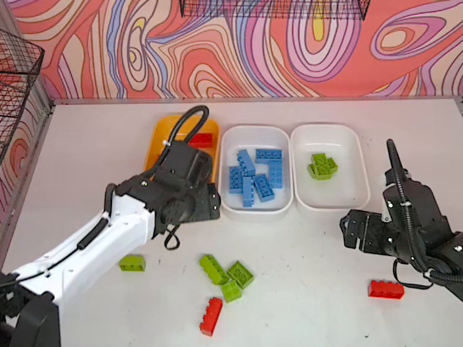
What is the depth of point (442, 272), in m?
0.57
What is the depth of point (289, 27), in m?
1.13
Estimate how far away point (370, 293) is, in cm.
88.5
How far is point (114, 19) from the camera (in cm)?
109.6
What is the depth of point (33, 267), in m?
0.47
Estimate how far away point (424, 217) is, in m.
0.62
